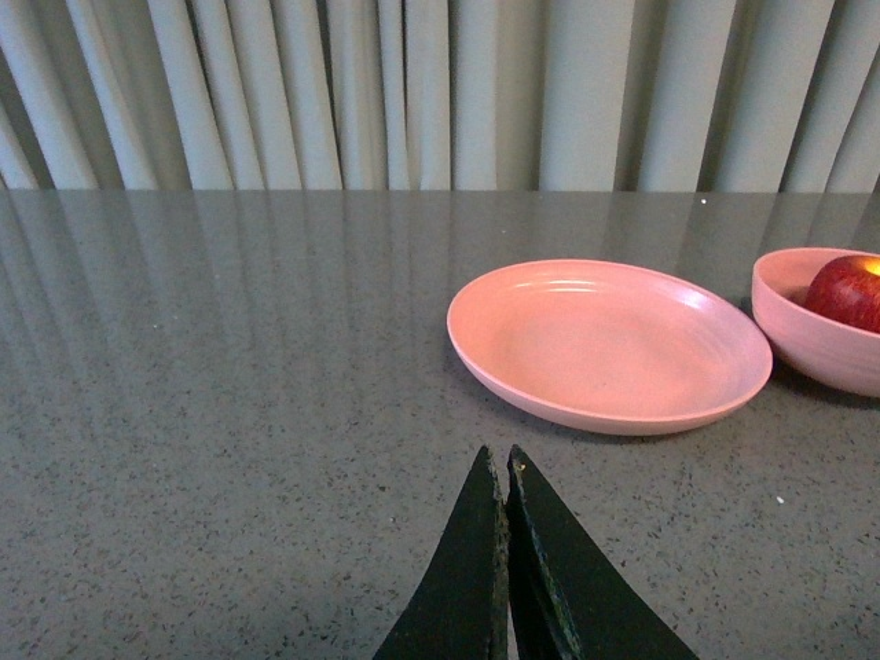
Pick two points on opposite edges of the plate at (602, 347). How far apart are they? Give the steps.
Real size ≈ 18.5 cm
Edges: (447, 315), (766, 379)
Size in the image = √((766 − 447)² + (379 − 315)²) = 325 px
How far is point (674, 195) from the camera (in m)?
0.692
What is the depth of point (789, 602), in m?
0.213
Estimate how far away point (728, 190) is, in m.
0.712
